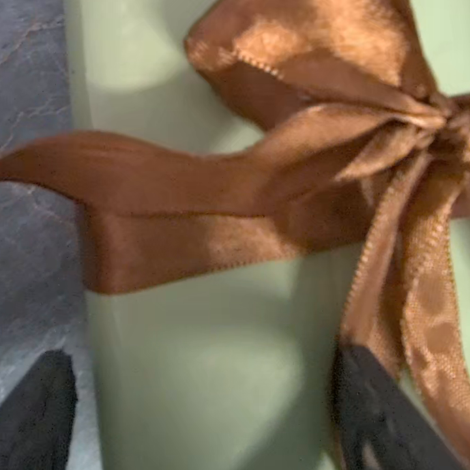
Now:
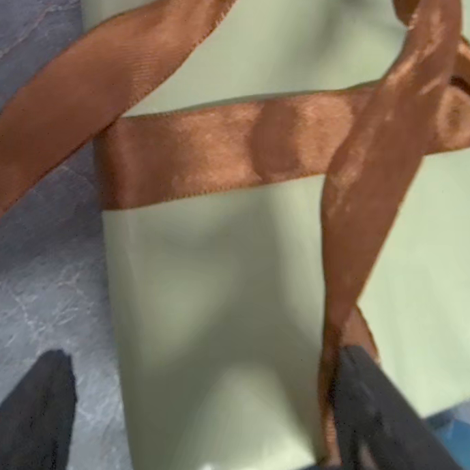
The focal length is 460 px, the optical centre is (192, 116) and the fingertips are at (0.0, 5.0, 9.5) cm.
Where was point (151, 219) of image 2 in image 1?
[143, 303]
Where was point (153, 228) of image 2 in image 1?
[146, 314]
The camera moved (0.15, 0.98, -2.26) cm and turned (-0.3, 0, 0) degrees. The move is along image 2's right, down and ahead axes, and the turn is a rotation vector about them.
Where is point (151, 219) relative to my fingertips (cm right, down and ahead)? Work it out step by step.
Match in image 1: (143, 303)
Lens distortion: small
Without the rotation = (143, 303) rotated by (0.3, 0, 0) degrees = (143, 300)
Disparity in y = 300 − 219 = 81 px
Pixels from centre = 300 − 116 = 184 px
Depth = (focal length × move down − pixels from centre × move ahead) ÷ disparity = (460 × 0.98 − 184 × (-2.26)) ÷ 81 = (450.8 − (-415.84)) ÷ 81 = 866.64 ÷ 81 = 10.7 cm
Right of the camera ≈ -1.0 cm
Down from the camera ≈ 2.2 cm
Offset = (right, down, depth) − fingertips = (-1.0, 2.2, 10.7) − (0.0, 5.0, 9.5) = (-1.0, -2.8, 1.2) cm
Would the fingertips close on that exact spot? no
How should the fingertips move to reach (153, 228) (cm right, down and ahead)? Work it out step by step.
Match in image 1: (146, 314)
Lens distortion: small
Without the rotation = (146, 314) rotated by (0.3, 0, 0) degrees = (146, 311)
Disparity in y = 311 − 228 = 83 px
Pixels from centre = 311 − 116 = 195 px
Depth = (focal length × move down − pixels from centre × move ahead) ÷ disparity = (460 × 0.98 − 195 × (-2.26)) ÷ 83 = (450.8 − (-440.7)) ÷ 83 = 891.5 ÷ 83 = 10.7 cm
Right of the camera = (x − centre x) × depth ÷ focal length = (153 − 192) × 10.7 ÷ 460 = -0.9 cm
Down from the camera = (y − centre y) × depth ÷ focal length = (228 − 116) × 10.7 ÷ 460 = 2.6 cm
Offset = (right, down, depth) − fingertips = (-0.9, 2.6, 10.7) − (0.0, 5.0, 9.5) = (-0.9, -2.4, 1.2) cm
Would the fingertips close on that exact spot? no
